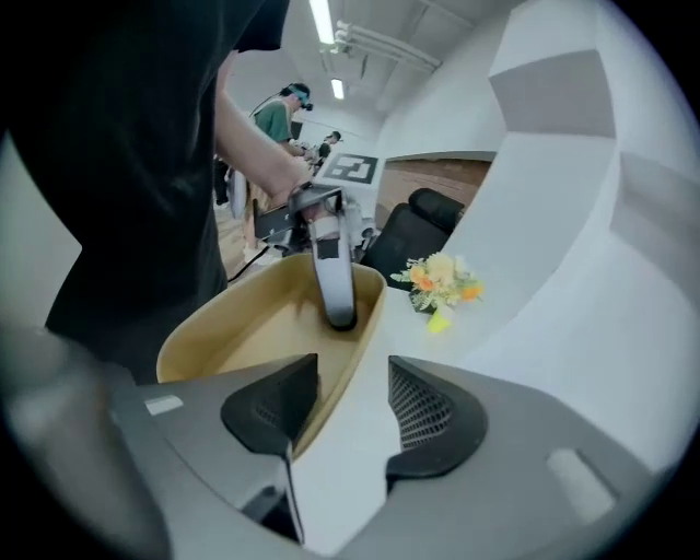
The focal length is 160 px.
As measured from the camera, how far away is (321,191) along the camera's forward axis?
147 millimetres

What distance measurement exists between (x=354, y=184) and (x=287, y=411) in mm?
182

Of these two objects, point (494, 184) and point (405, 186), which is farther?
point (405, 186)

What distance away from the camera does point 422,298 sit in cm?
38.1

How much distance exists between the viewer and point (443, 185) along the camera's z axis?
1.035 m

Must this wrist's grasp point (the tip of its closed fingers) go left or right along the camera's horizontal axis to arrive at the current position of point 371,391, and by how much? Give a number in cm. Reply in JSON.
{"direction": "right", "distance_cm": 5.1}

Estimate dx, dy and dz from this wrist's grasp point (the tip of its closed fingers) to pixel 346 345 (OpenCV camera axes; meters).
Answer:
(0.003, 0.006, 0.027)

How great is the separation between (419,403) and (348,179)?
0.182 meters

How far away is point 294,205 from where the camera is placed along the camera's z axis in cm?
14.9

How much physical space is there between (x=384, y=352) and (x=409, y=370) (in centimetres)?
36.8

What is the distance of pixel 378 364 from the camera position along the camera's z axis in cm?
37.4

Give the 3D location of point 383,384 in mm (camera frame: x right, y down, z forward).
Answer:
(73, 249, 335)

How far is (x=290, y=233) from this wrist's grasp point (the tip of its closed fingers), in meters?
0.130

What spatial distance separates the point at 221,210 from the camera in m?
2.407

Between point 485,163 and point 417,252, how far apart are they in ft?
2.106

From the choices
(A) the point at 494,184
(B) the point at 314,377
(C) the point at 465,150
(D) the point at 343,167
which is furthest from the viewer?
(C) the point at 465,150

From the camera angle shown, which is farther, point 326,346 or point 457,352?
point 457,352

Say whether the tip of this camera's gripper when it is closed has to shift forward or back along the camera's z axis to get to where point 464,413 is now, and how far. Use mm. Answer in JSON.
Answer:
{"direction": "back", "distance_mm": 69}

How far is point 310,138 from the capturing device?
14.120 feet

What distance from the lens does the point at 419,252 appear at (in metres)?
0.878

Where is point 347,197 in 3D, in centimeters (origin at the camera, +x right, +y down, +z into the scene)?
(-0.4, -8.0, 15.9)

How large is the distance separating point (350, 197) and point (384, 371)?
378 millimetres

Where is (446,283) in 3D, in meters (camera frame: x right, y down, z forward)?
(0.223, 0.019, 0.354)

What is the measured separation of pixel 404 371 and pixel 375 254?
3.415 ft

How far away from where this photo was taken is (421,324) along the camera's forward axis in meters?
0.515

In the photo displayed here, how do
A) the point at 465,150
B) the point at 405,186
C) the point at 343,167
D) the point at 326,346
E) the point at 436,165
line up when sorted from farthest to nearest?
the point at 405,186, the point at 436,165, the point at 465,150, the point at 343,167, the point at 326,346
